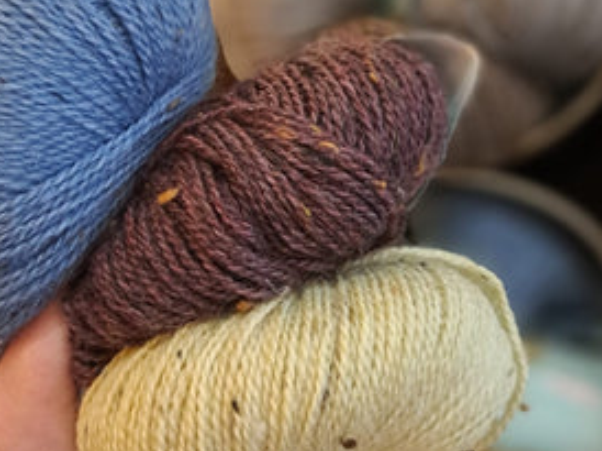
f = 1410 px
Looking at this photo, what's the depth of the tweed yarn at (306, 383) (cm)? 33.1 centimeters.
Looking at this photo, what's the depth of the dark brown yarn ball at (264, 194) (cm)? 33.8 centimeters.
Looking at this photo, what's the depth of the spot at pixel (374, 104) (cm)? 34.1 centimeters.
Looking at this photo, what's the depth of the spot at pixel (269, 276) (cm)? 34.1 centimeters.
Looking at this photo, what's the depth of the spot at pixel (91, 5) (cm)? 33.9 centimeters.
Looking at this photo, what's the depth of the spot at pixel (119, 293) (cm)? 34.5 centimeters.
